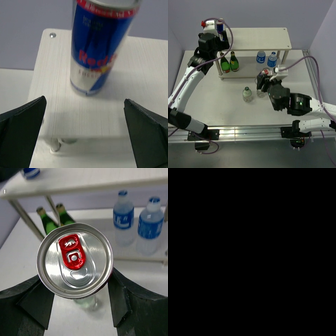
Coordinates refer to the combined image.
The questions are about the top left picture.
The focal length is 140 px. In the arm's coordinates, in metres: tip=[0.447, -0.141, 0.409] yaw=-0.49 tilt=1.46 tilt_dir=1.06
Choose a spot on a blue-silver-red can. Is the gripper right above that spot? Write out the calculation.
Blue-silver-red can: at (97, 48)
Spot straight below the gripper: (80, 115)
Gap right in the picture ≈ 0.004 m
Gap up in the picture ≈ 0.028 m
Picture right, in the arm's axes = (cos(yaw), sin(yaw)) = (cos(-0.49), sin(-0.49)) = (0.882, -0.471)
Picture up, in the arm's axes = (-sin(yaw), cos(yaw)) = (0.471, 0.882)
Move = gap right × picture right + gap up × picture up = 0.004 × (0.882, -0.471) + 0.028 × (0.471, 0.882) = (0.017, 0.023) m
Target = tip + move = (0.447, -0.141) + (0.017, 0.023) = (0.464, -0.118) m
Length of the move = √(0.017² + 0.023²) = 0.029 m
Lined up (within 0.02 m)? 0.029 ≥ 0.02, so no
